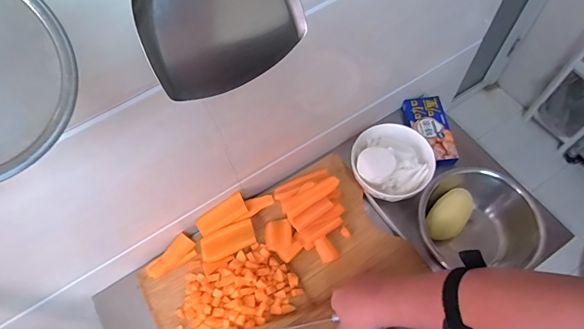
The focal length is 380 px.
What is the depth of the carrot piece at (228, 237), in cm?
69.4
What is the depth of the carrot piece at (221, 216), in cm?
70.8
